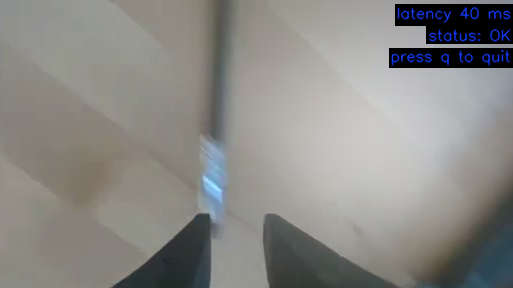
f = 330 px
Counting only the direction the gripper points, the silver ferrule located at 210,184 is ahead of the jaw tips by 3.4 inches.
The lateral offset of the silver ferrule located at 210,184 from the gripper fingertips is 0.4 inches left.
